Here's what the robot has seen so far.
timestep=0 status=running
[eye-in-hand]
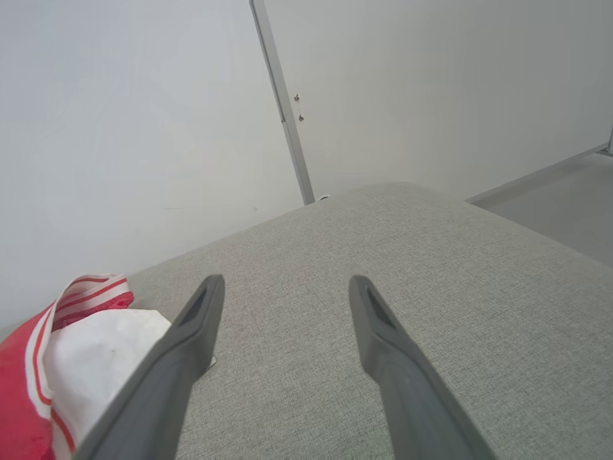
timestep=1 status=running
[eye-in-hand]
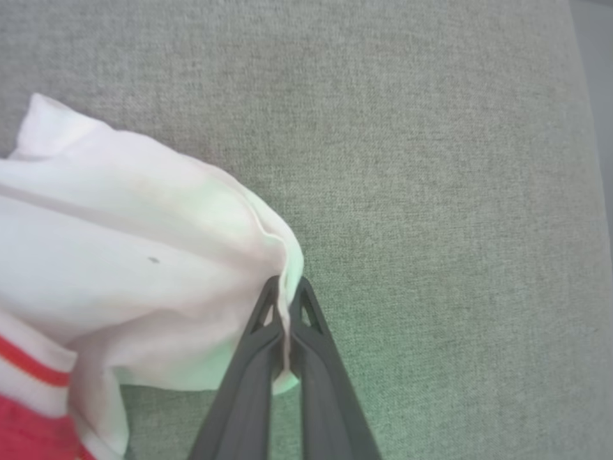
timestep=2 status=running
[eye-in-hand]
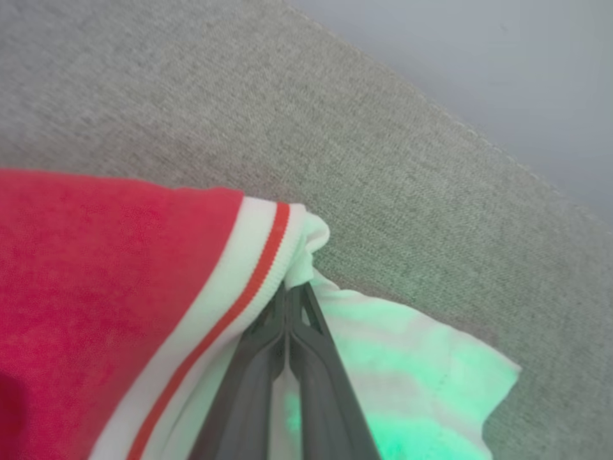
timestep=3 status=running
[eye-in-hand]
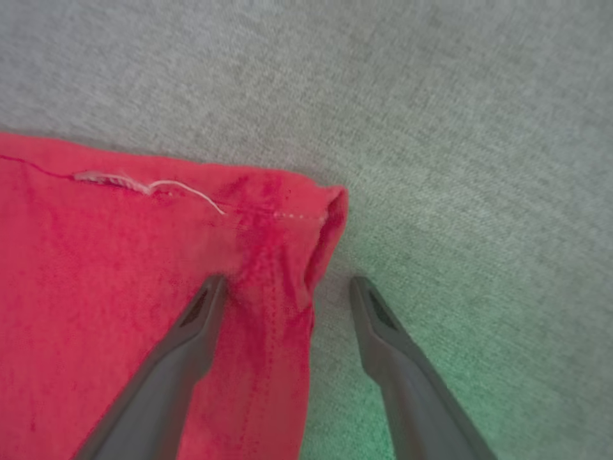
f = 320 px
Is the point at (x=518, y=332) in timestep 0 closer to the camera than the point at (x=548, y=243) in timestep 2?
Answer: no
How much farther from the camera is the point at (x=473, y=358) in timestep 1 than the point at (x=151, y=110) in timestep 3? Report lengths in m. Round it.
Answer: 0.04 meters
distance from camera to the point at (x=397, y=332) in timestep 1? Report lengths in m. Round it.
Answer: 0.14 meters
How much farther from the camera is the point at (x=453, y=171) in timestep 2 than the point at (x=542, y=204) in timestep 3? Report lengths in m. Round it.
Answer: 0.03 meters
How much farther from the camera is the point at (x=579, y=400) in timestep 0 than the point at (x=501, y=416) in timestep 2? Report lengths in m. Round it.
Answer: 0.06 meters
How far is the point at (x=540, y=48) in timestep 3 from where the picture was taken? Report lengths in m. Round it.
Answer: 0.11 meters
